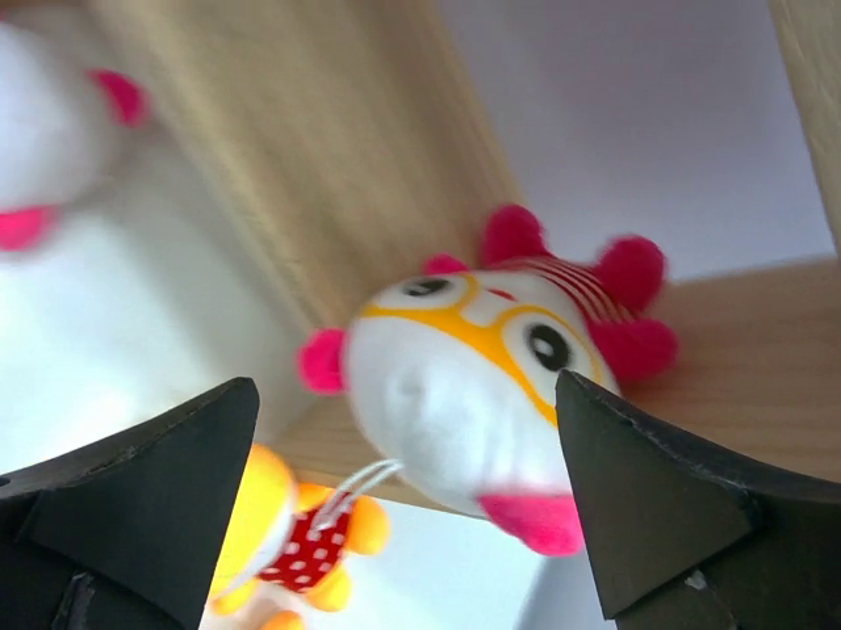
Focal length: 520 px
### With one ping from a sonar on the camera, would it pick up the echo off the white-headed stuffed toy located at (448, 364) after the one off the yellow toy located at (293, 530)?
no

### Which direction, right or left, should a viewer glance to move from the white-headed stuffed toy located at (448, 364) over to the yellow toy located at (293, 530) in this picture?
left

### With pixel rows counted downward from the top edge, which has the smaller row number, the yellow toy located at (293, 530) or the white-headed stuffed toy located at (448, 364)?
the white-headed stuffed toy

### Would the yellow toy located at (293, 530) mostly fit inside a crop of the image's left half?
yes

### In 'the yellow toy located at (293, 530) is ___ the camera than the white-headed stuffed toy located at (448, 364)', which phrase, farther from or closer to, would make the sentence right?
farther from

